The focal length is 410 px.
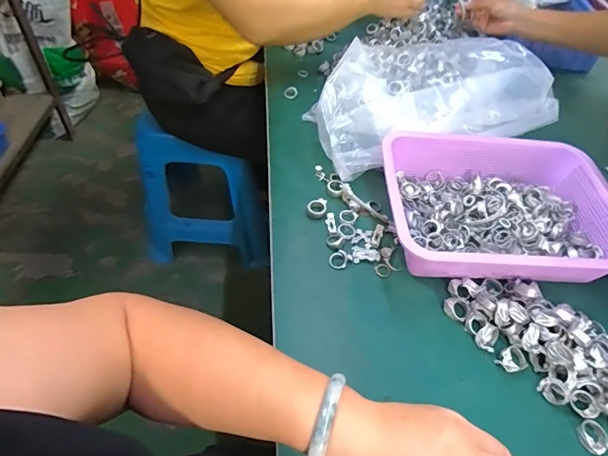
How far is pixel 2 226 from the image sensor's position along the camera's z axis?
1388 millimetres

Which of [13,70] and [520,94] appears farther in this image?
[13,70]

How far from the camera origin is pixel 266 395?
0.895 ft

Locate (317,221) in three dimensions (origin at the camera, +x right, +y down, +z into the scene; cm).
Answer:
(1.8, -0.8, 53.9)

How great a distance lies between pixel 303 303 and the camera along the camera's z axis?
1.526 feet

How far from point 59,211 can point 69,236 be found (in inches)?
4.41

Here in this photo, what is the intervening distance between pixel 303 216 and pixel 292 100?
286 millimetres

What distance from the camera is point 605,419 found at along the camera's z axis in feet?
1.270

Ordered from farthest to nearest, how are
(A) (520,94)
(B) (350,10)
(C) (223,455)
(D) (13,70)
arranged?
(D) (13,70), (B) (350,10), (A) (520,94), (C) (223,455)

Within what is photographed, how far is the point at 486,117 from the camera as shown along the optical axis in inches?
22.83

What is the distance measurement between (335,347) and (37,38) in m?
1.523

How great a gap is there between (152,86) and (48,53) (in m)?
0.911

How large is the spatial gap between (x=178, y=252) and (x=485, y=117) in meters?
1.010

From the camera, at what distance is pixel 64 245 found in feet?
4.510

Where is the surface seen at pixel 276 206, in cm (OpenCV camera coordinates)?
(-3.6, -2.9, 55.2)

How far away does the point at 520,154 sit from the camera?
56.6 cm

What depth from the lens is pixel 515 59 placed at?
0.606 metres

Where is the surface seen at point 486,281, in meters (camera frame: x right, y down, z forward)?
(0.224, 0.066, 0.483)

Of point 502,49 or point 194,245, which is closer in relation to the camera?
point 502,49

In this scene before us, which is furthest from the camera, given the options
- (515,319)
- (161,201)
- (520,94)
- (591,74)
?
(161,201)

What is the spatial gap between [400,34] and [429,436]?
0.708 m

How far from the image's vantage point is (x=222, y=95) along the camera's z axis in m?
0.884
